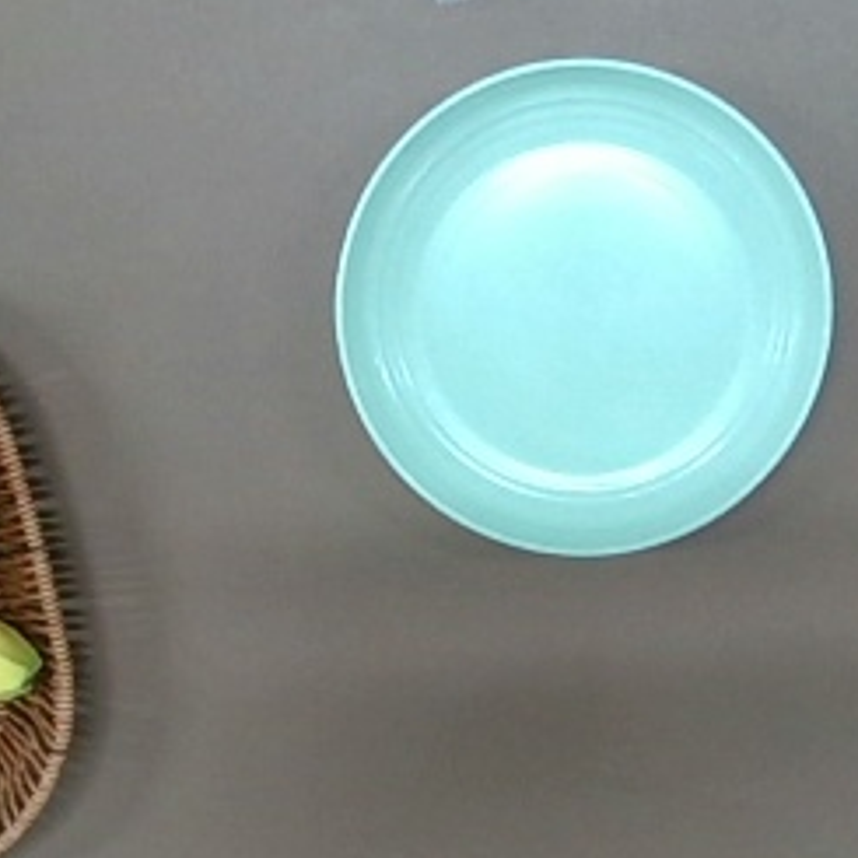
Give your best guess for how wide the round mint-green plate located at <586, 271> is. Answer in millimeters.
Around 196 millimeters, I'd say.

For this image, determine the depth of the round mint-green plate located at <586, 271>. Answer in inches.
21.8 inches.

